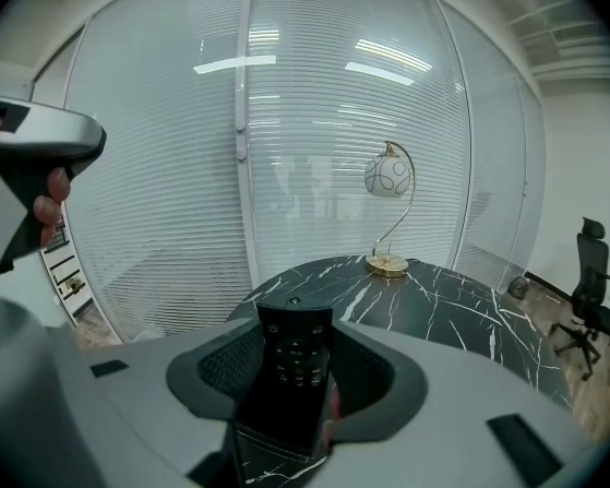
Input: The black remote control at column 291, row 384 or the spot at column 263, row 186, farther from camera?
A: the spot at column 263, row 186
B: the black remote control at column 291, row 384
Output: A: the spot at column 263, row 186
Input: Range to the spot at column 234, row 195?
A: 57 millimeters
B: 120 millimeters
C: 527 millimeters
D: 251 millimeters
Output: C: 527 millimeters
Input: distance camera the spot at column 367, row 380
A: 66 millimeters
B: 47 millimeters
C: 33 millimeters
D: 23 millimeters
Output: A: 66 millimeters
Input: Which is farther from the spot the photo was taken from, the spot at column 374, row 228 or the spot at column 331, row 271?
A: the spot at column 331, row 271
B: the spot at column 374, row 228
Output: B: the spot at column 374, row 228
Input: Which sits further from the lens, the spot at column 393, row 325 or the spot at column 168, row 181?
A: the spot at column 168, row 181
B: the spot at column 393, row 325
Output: A: the spot at column 168, row 181
